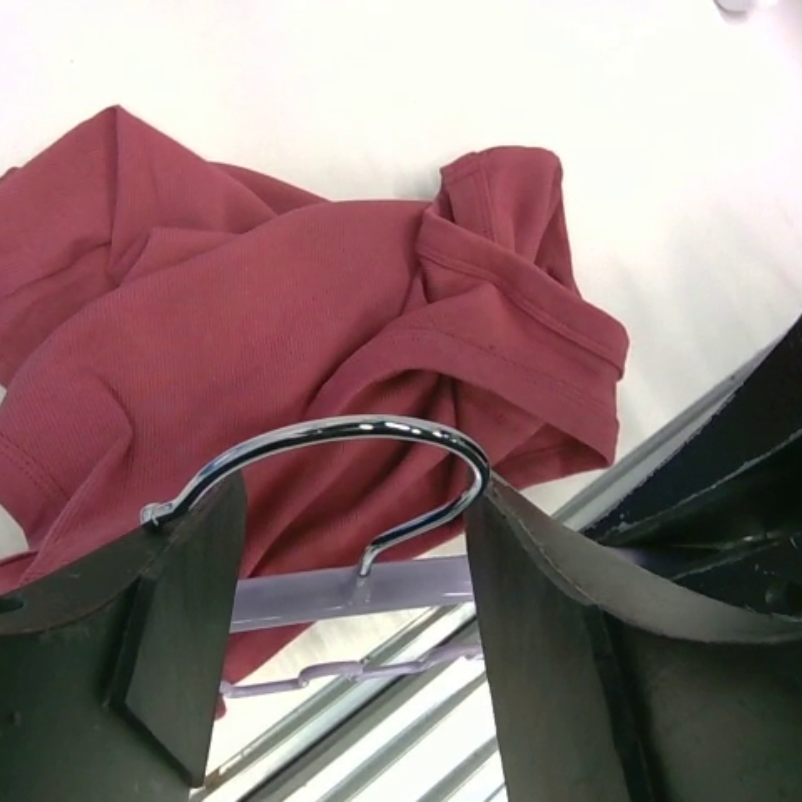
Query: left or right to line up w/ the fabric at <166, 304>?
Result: left
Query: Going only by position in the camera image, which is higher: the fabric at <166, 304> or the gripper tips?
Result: the fabric at <166, 304>
